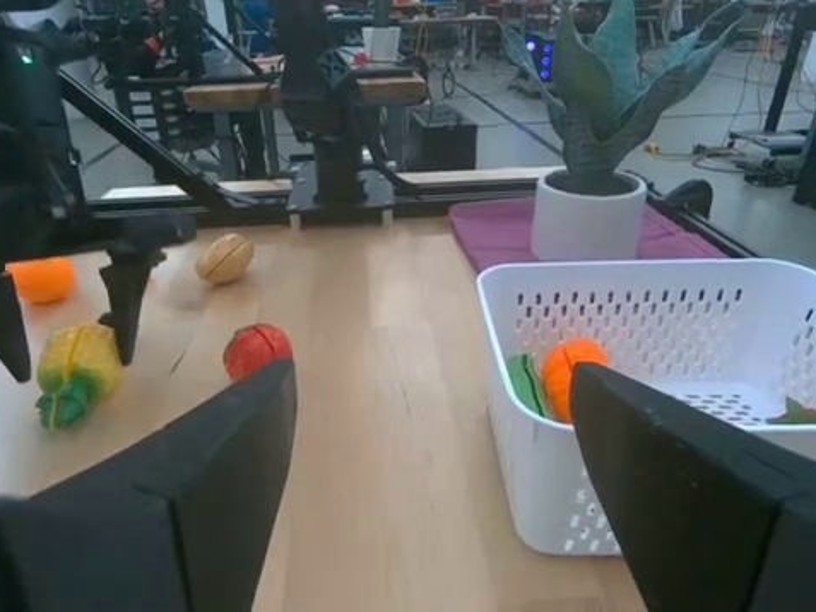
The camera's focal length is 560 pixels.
Prompt: Report the depth value at the yellow fruit at (223, 264).
Response: roughly 0.510 meters

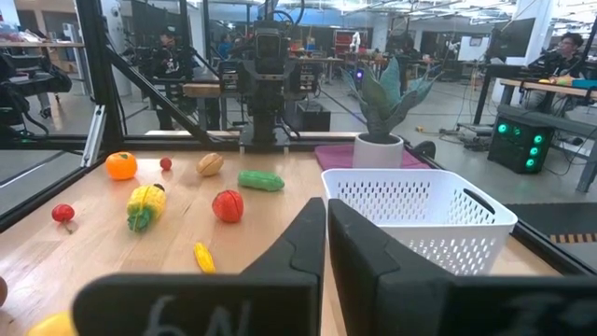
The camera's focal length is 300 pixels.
Prompt: Report the depth value at the yellow toy pineapple at (145, 205).
Response: roughly 0.426 meters

